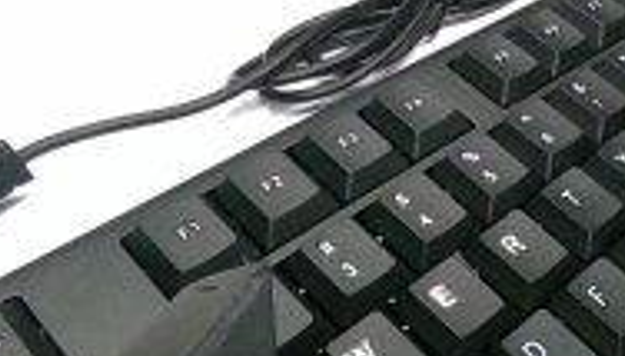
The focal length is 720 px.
The distance from the camera to the point at <250, 204> is 142 millimetres.
A straight line from the point at <68, 294> to the point at <250, 204> would be 35 millimetres long.
The camera is separated from the point at <387, 354> by 121 millimetres.
The distance between the camera and the point at <151, 94> comes out to 196 millimetres.
